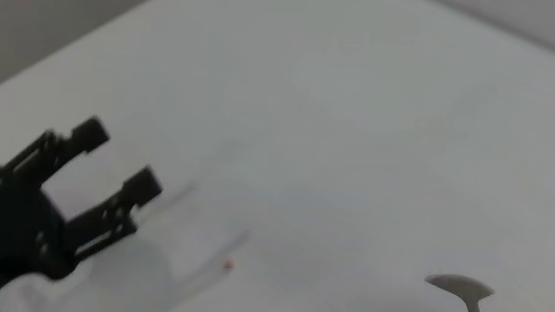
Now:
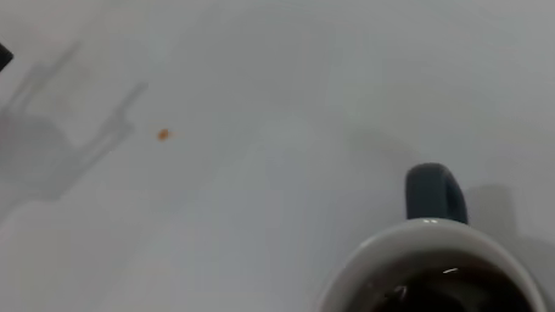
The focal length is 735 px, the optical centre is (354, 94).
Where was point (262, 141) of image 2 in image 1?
[323, 297]
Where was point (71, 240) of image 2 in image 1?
out of view
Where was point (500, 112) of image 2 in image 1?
out of view
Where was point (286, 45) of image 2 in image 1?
[353, 219]
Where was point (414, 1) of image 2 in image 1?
[463, 205]
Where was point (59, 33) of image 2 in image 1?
[159, 170]
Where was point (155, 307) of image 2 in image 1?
out of view
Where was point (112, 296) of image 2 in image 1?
out of view
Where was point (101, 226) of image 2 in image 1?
out of view
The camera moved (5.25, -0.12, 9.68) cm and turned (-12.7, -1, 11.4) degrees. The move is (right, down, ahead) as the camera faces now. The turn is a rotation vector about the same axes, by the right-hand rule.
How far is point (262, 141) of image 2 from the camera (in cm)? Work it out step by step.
In image 1: (323, 297)
Lens distortion: small
With the camera's turn undone = (323, 297) rotated by (12.7, 1, -11.4) degrees = (360, 131)
Parallax in x = 360 − 262 = 98 px
Pixels from centre = 360 − 354 = 6 px
Depth = (focal length × move right − pixels from centre × move ahead) ÷ parallax = (735 × 5.25 − 6 × 9.68) ÷ 98 = (3858.75 − 58.08) ÷ 98 = 3800.67 ÷ 98 = 38.8 cm
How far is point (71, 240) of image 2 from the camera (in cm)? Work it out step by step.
In image 1: out of view, so can't triangulate
Depth ≈ 39.1 cm
